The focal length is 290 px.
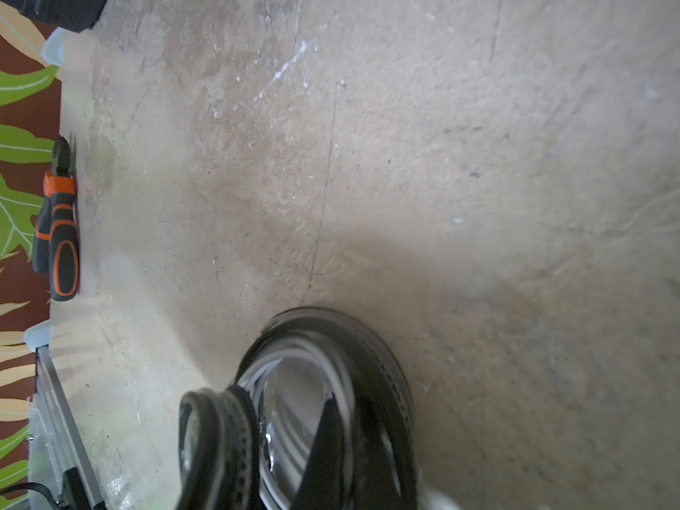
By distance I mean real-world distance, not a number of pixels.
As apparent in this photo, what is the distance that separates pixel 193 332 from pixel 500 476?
0.164m

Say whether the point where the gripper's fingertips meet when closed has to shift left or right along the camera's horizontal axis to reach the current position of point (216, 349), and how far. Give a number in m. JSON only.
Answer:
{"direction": "left", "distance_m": 0.070}

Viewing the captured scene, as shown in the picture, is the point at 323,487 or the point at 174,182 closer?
the point at 323,487

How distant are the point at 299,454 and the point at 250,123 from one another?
13.5 centimetres

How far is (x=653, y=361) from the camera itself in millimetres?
61

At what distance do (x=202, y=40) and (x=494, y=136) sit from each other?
161 mm

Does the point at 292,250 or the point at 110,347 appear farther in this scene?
the point at 110,347

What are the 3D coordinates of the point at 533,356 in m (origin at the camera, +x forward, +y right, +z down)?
(0.074, 0.050, 0.025)

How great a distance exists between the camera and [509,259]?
0.076 m

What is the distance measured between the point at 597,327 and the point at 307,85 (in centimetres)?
11.8

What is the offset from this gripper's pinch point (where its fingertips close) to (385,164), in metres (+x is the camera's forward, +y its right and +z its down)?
(0.000, 0.014, -0.079)

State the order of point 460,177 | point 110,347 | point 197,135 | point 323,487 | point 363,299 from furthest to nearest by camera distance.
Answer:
1. point 110,347
2. point 197,135
3. point 363,299
4. point 460,177
5. point 323,487

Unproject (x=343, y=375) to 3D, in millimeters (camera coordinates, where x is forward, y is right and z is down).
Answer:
(88, 1, 34)

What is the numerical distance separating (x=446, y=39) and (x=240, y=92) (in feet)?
0.323

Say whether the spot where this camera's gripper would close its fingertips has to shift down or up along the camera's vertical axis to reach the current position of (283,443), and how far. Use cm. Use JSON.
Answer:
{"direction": "down", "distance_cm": 1.8}

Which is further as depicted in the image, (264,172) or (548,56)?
(264,172)

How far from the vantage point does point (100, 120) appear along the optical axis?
0.254 metres

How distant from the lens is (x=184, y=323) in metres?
0.180

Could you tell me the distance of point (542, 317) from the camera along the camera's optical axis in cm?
7.2

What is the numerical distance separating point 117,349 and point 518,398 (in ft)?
0.983

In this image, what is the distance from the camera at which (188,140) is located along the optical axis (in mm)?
169

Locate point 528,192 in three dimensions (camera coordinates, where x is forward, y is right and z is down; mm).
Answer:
(73, 48, -15)

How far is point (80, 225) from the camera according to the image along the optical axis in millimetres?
301

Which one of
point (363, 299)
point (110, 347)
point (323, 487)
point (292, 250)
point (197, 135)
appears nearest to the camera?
point (323, 487)

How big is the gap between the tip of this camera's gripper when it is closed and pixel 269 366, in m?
0.036

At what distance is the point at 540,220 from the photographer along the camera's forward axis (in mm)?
72

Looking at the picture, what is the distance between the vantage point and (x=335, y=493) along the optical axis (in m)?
0.060
